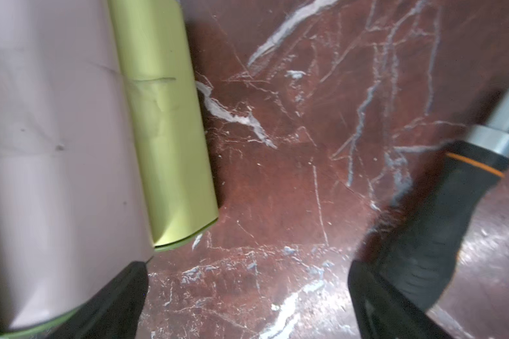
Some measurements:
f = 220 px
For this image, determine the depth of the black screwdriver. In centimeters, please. I'd say 12.3 centimeters.
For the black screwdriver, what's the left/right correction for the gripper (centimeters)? Just about 9.5 centimeters to the right.
